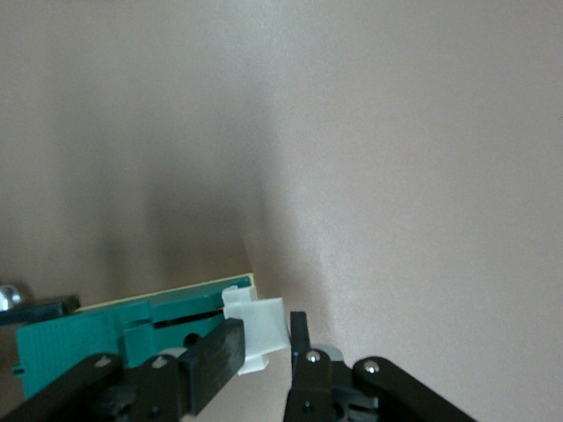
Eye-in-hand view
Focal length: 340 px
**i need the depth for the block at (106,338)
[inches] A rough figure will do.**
The camera sees the block at (106,338) at a depth of 7 inches.

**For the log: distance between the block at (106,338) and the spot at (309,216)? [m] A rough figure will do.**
The distance from the block at (106,338) to the spot at (309,216) is 0.13 metres.

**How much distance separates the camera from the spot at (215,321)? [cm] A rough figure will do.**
The estimated depth of the spot at (215,321) from the camera is 16 centimetres.

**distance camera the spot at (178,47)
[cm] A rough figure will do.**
The distance from the camera to the spot at (178,47) is 21 centimetres.

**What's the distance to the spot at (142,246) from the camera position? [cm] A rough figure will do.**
The estimated depth of the spot at (142,246) from the camera is 20 centimetres.

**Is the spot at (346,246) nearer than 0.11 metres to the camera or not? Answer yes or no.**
No.

